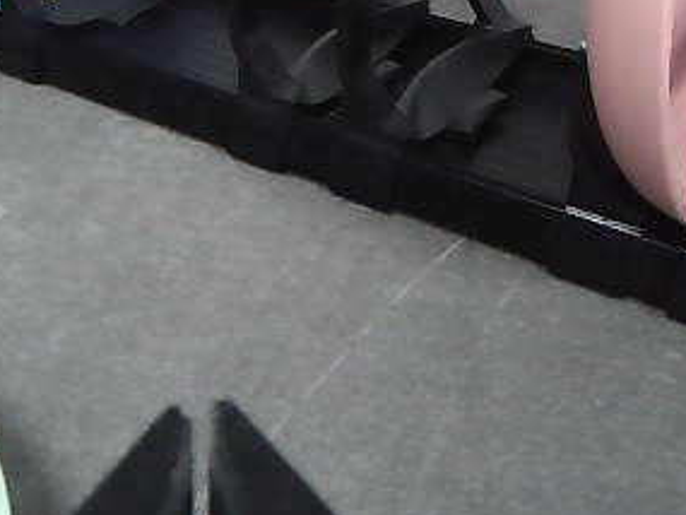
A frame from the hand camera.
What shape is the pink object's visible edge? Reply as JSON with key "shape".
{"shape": "curved"}

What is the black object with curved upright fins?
a dish rack

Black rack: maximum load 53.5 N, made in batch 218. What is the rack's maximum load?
The rack's maximum load is 53.5 N.

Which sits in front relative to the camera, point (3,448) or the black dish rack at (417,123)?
That's point (3,448).

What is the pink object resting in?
the black rack

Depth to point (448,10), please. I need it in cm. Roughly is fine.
Depth: 50 centimetres.

